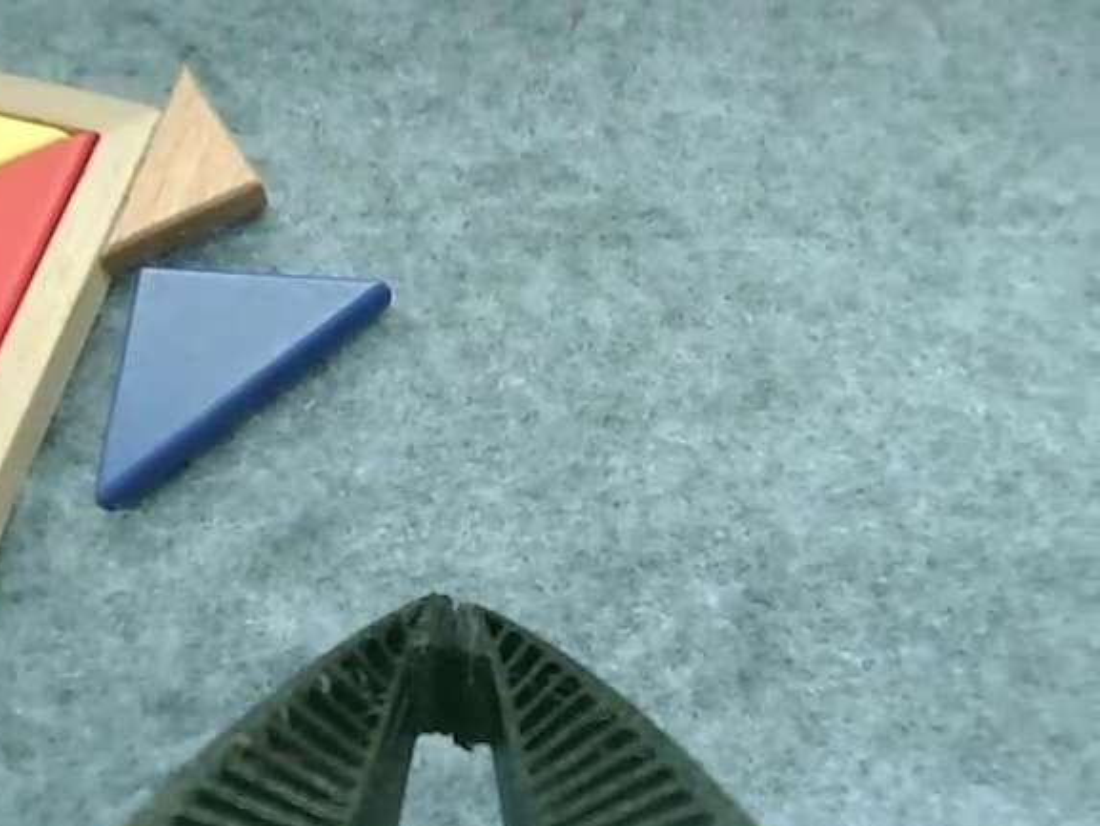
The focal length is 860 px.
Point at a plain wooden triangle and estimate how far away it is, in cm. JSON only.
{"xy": [195, 185], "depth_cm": 17.0}
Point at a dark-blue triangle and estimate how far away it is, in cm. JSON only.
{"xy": [216, 342], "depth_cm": 15.9}
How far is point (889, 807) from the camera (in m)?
0.15
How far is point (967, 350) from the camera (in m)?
0.18
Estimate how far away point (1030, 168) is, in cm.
19.4
